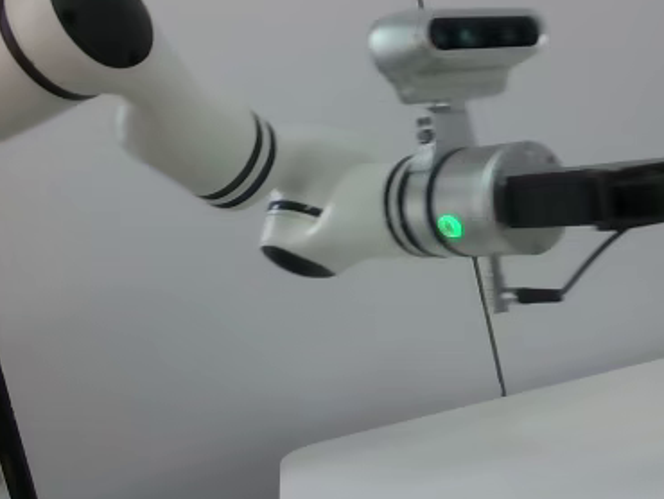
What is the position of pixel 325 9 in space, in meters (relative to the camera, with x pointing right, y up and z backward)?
(-0.005, 0.190, -0.864)

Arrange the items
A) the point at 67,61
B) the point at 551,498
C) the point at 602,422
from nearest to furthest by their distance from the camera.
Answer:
the point at 67,61
the point at 551,498
the point at 602,422

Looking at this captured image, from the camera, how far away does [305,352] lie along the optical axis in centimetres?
87.3

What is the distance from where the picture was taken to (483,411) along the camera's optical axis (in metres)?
0.860

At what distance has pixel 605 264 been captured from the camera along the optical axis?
90.0cm

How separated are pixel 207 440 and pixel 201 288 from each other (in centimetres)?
12.2

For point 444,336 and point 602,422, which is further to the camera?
point 444,336

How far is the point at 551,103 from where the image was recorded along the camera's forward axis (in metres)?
0.886

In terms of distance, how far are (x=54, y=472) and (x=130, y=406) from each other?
7.6 centimetres

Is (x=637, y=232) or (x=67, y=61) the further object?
(x=637, y=232)

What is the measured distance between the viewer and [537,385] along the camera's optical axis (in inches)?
35.38

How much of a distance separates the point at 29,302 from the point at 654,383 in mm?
487

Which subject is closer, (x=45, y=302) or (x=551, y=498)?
(x=551, y=498)

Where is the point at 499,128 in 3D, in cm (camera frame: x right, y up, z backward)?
(13.8, 10.0, -88.5)

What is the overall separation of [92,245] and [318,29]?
245 millimetres

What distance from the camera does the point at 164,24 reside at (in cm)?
85.6

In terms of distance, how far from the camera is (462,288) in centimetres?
88.9

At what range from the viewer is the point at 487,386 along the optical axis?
2.920ft

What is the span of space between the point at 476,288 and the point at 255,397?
0.201m

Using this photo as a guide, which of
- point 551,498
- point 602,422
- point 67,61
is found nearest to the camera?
point 67,61

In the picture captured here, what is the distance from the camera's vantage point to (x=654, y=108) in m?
0.891

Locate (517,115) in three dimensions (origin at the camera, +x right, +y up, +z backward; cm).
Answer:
(15.2, 11.0, -88.5)

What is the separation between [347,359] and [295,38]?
26.0 centimetres
